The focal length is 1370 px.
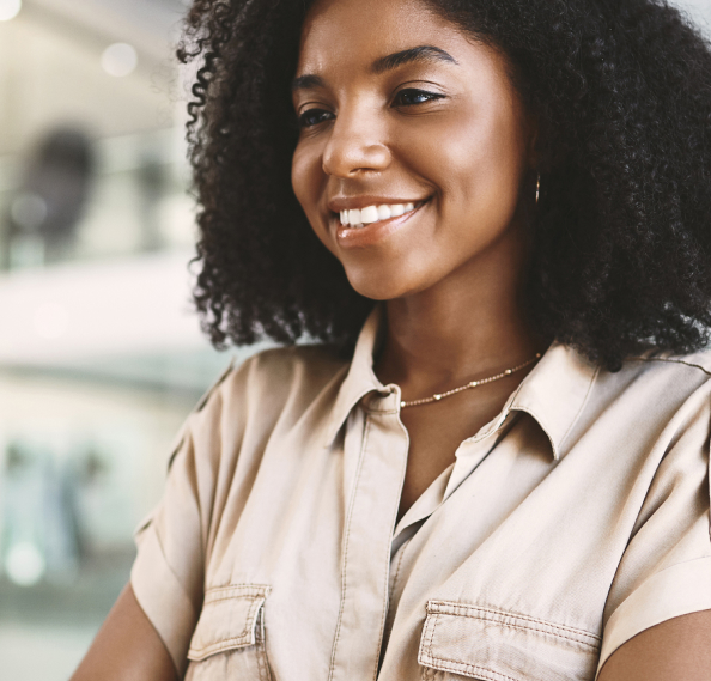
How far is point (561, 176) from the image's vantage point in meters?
1.51

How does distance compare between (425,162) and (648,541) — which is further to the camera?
(425,162)

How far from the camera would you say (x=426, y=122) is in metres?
1.43

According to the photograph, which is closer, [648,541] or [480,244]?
[648,541]

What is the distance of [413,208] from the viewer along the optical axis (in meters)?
1.43

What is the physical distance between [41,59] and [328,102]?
2091 millimetres

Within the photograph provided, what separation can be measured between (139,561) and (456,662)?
42 centimetres

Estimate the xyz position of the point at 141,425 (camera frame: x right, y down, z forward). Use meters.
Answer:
(-0.50, 0.20, 3.16)

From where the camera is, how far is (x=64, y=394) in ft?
10.7

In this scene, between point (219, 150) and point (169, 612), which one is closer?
point (169, 612)

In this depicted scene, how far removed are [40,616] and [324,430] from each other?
77.8 inches

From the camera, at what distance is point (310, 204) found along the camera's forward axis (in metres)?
1.52

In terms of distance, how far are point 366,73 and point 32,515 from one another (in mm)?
2077

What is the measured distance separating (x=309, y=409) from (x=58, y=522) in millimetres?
1870

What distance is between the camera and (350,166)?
4.65ft

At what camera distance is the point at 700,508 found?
3.94 ft

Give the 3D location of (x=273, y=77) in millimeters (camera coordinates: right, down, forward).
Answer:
(-101, -321, 1696)

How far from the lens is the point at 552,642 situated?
3.95 ft

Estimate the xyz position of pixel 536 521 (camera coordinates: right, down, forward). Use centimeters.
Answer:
(17, 17, 126)

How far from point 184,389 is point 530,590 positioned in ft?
6.52

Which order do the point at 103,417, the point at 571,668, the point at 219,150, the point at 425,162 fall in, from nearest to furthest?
the point at 571,668
the point at 425,162
the point at 219,150
the point at 103,417

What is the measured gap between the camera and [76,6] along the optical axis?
336 cm

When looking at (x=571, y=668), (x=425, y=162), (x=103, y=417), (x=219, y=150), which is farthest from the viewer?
(x=103, y=417)
